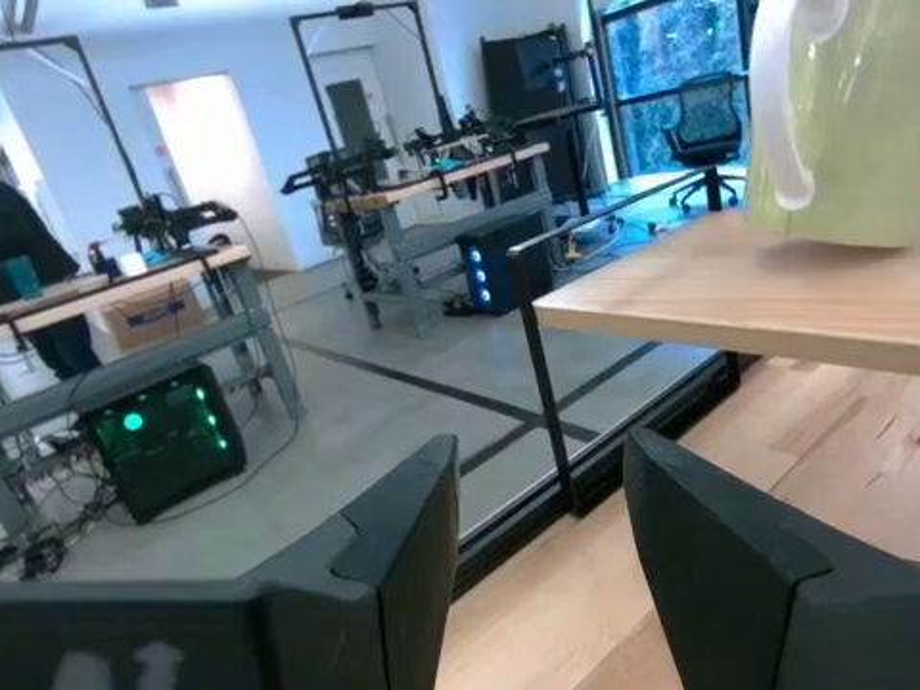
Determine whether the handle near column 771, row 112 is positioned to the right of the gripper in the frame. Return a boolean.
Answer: true
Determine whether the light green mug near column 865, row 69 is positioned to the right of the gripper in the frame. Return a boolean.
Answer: true
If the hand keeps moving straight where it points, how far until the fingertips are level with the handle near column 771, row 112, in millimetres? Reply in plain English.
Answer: The along-axis distance from the fingertips to the handle near column 771, row 112 works out to 198 mm.
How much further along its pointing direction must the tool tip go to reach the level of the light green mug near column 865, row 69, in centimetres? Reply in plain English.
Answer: In the pointing direction, the distance still to close between the jaws and the light green mug near column 865, row 69 is 18.4 cm.
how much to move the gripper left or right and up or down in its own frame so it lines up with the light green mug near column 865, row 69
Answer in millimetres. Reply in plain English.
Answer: To center the light green mug near column 865, row 69 on the tool axis, the gripper moves 149 mm to the right and 79 mm up.
